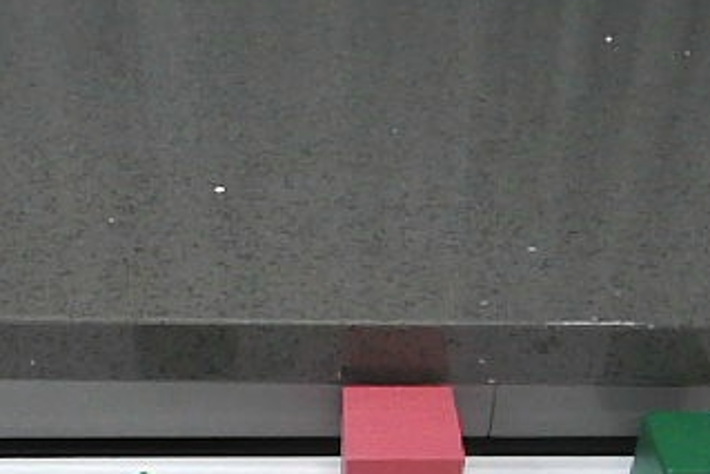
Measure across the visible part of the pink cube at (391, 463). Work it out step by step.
Physical span ~ 5.9 cm
Edge pixels: (343, 463), (464, 463)
Span in pixels = 464 - 343 = 121 px
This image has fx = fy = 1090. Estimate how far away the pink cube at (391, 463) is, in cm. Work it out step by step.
Depth = focal length * physical span / span in pixels = 1090 * 5.9 / 121 = 53.1 cm
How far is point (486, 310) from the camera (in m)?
0.58
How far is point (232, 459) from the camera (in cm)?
62.8
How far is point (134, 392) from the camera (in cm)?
60.7
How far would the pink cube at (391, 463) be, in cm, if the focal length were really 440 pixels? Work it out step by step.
Depth = focal length * physical span / span in pixels = 440 * 5.9 / 121 = 21.5 cm
